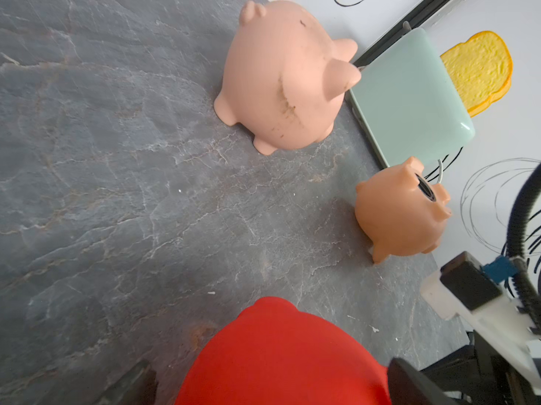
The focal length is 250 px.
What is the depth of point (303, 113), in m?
0.21
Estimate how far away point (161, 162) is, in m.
0.18
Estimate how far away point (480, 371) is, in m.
0.20
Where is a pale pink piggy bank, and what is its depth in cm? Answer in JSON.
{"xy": [290, 74], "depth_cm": 19.2}
